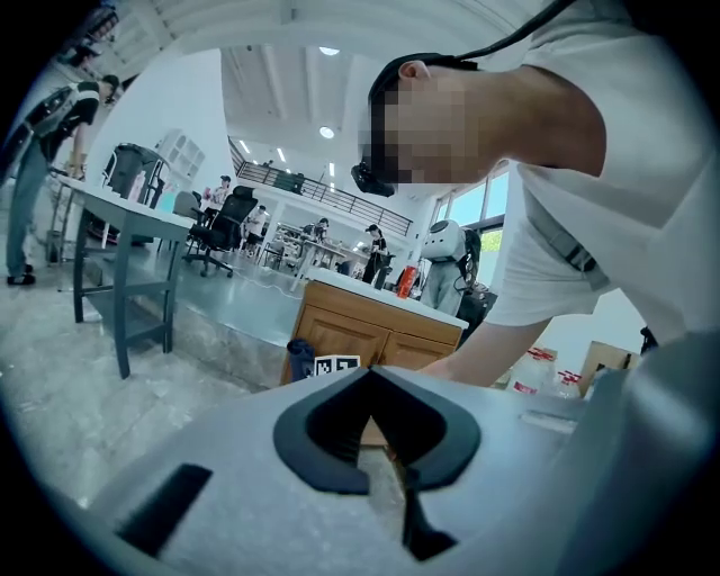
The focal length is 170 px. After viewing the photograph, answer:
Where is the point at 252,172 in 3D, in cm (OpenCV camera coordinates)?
(-450.8, -459.3, 537.8)

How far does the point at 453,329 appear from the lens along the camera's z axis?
1.925 ft

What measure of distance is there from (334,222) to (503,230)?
558.9 cm

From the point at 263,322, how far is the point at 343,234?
6.12 metres

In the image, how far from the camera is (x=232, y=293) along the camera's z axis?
135.3cm

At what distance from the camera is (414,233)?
6640 mm

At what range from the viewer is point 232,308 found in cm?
106.7

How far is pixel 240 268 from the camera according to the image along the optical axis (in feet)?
8.05

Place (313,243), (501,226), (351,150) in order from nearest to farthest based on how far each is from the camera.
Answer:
1. (313,243)
2. (501,226)
3. (351,150)

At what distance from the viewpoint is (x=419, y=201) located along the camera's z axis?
6.78 meters

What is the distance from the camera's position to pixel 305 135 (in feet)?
17.42

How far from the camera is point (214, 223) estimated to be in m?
1.50

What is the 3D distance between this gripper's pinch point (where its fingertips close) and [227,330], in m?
1.10

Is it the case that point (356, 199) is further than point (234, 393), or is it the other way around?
point (356, 199)

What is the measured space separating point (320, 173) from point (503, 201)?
21.564 ft

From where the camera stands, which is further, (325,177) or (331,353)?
(325,177)

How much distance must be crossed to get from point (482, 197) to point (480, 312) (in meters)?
3.74

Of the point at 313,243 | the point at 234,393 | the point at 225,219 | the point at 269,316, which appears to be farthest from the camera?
the point at 313,243

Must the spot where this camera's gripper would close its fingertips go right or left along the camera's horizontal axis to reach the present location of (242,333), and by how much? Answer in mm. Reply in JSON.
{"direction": "left", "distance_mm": 717}

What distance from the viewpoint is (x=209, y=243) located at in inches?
55.44

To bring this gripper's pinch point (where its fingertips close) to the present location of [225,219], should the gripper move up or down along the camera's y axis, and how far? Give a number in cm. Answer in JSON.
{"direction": "up", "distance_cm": 76.4}

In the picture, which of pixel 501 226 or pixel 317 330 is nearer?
pixel 317 330

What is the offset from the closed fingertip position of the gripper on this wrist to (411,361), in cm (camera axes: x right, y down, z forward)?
(16.1, 21.8, 45.4)

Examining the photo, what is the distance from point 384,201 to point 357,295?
7.08 meters

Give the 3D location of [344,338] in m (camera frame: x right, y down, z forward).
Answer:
(-0.060, 0.165, 0.517)

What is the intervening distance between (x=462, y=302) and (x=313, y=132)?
786.7 centimetres

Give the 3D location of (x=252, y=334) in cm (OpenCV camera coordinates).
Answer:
(-65.7, 28.9, 87.6)
